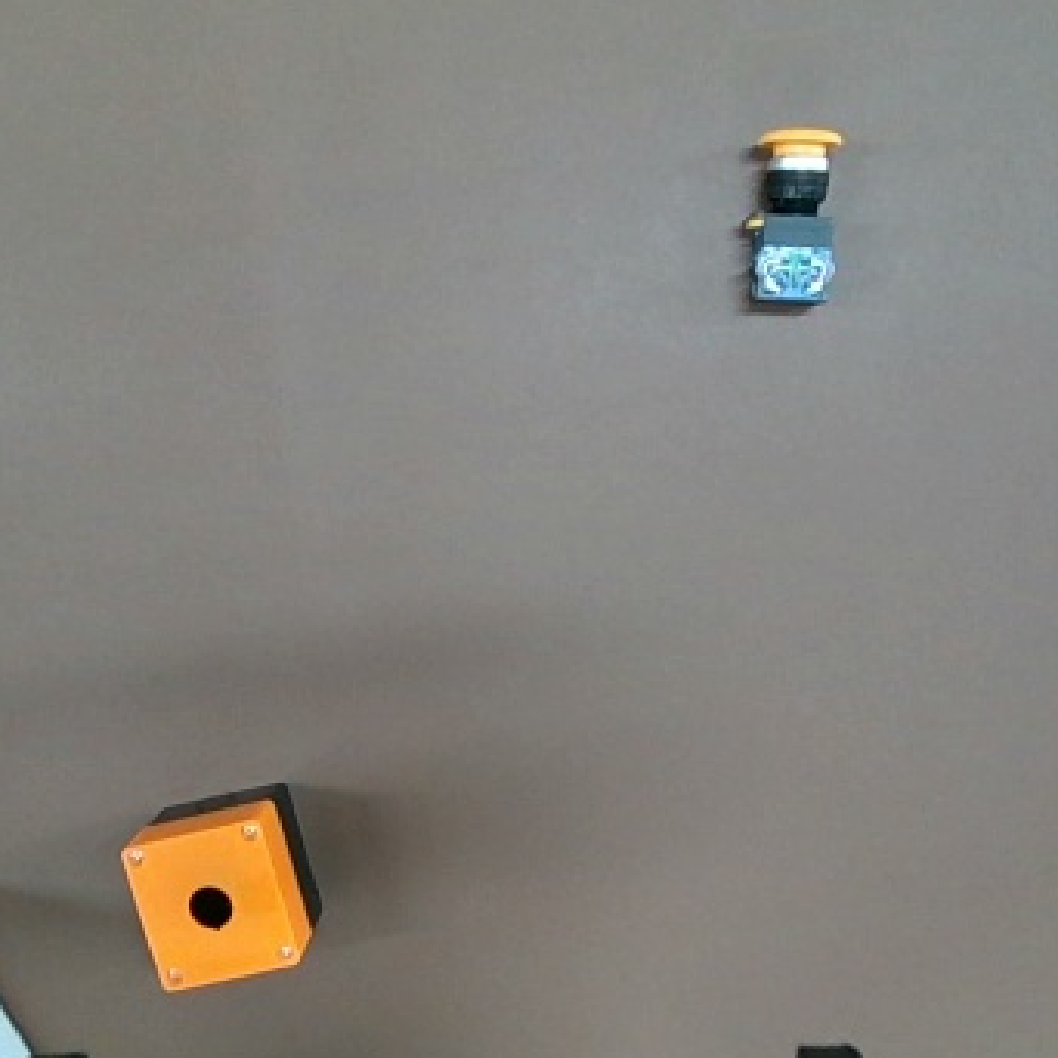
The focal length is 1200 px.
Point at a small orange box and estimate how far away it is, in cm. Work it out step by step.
Location: (224, 892)
Edges: (199, 803), (247, 976)
Span in pixels = sqrt((247 - 199)**2 + (976 - 803)**2) = 180 px
True span ~ 8.9 cm
Distance = focal length * true span / span in pixels = 1200 * 8.9 / 180 = 59.3 cm
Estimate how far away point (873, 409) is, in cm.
59.2
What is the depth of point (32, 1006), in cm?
66.2
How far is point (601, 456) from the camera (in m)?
0.601
